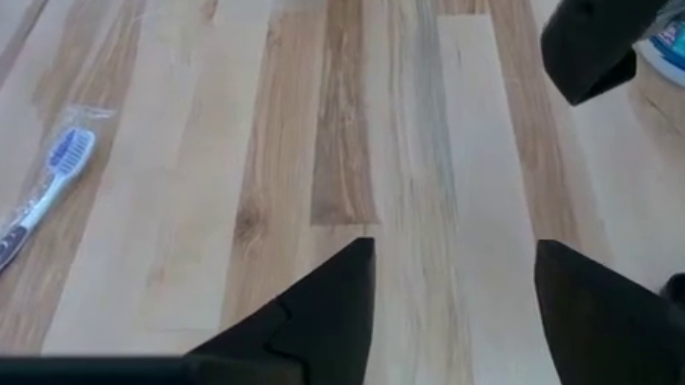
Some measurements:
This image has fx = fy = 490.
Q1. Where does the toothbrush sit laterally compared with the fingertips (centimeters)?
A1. left: 21.5

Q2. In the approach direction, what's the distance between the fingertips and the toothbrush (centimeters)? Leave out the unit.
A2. 18.2

